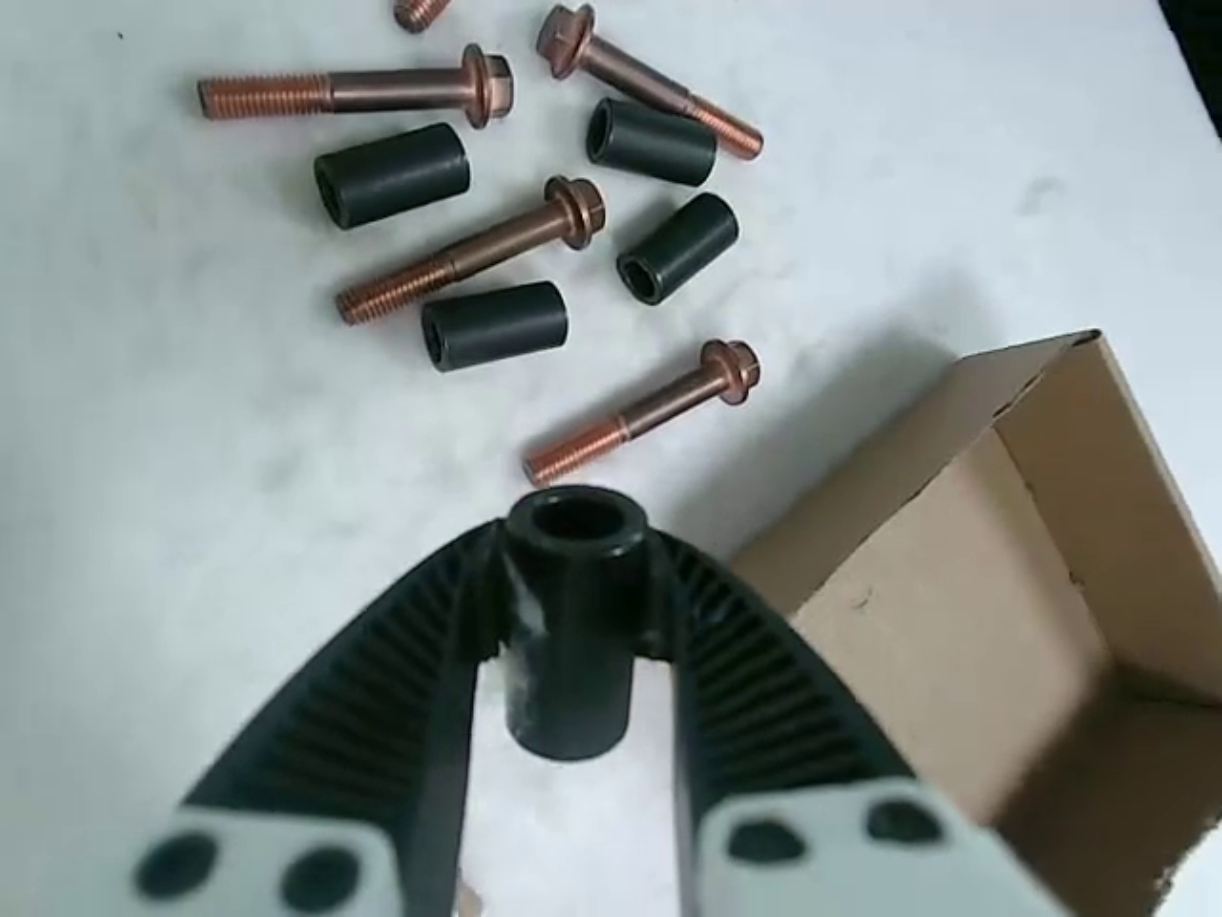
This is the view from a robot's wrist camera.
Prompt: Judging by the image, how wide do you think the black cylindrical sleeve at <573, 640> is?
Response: 19 millimetres.

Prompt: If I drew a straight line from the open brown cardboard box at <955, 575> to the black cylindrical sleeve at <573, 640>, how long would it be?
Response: 212 millimetres.

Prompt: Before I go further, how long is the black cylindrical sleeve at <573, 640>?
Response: 41 millimetres.

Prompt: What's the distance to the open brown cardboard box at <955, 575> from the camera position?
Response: 295 millimetres.

